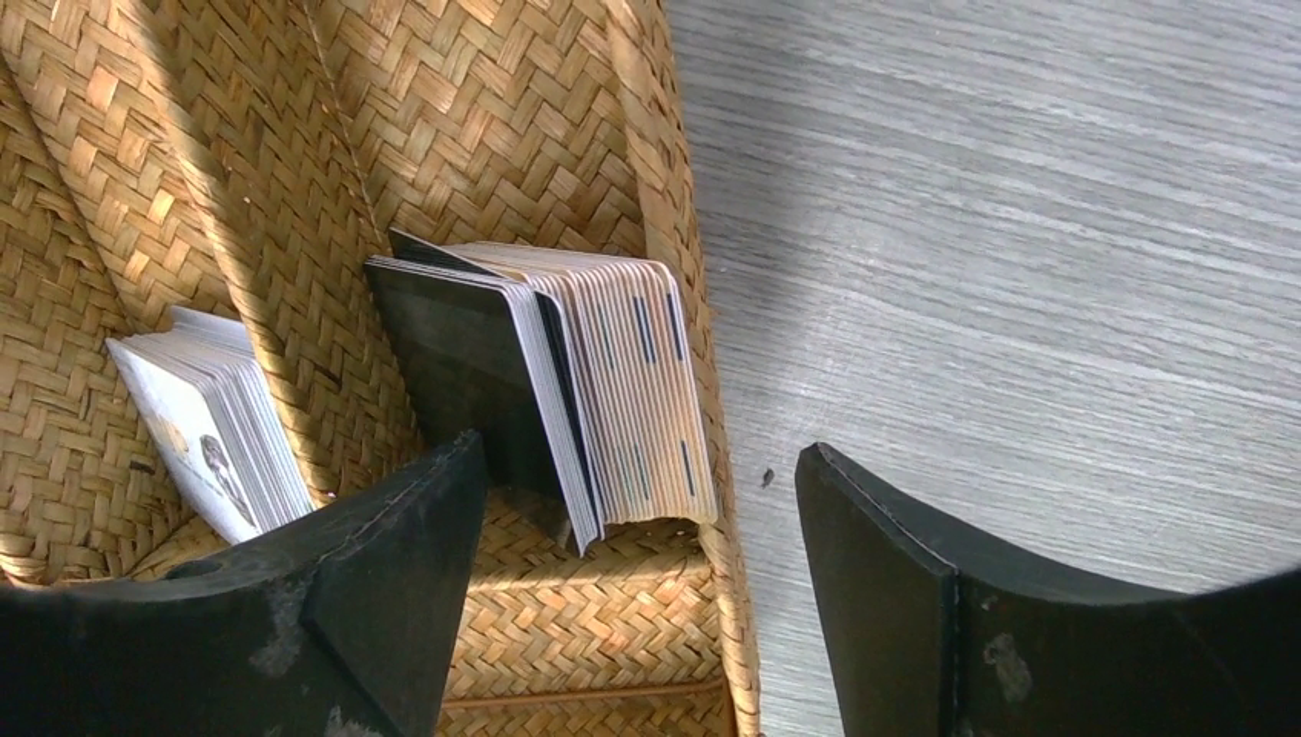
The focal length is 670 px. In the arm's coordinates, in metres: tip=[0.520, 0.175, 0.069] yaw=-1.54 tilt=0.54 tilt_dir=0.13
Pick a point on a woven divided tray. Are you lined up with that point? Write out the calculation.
Woven divided tray: pixel (232, 134)
Spot straight below the gripper: (640, 446)
Gap right in the picture ≈ -0.072 m
Gap up in the picture ≈ 0.066 m
Picture right, in the arm's axes = (cos(yaw), sin(yaw)) = (cos(-1.54), sin(-1.54)) = (0.031, -1.000)
Picture up, in the arm's axes = (-sin(yaw), cos(yaw)) = (1.000, 0.031)
Move = gap right × picture right + gap up × picture up = -0.072 × (0.031, -1.000) + 0.066 × (1.000, 0.031) = (0.064, 0.074) m
New position = tip + move = (0.520, 0.175) + (0.064, 0.074) = (0.584, 0.249) m
Distance to move = √(0.064² + 0.074²) = 0.098 m
Lined up (within 0.02 m)? 0.098 ≥ 0.02, so no
